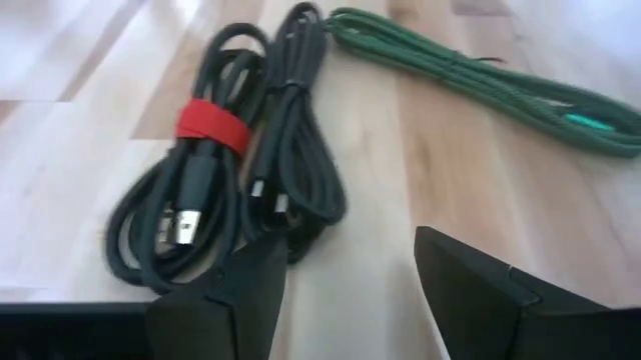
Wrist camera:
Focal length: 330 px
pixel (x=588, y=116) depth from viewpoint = 15 centimetres
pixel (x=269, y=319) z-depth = 8 centimetres
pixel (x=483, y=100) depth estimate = 16 centimetres
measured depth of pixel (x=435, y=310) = 9 centimetres
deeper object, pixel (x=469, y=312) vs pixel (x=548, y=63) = Pixel (x=548, y=63)
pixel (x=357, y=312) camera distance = 11 centimetres
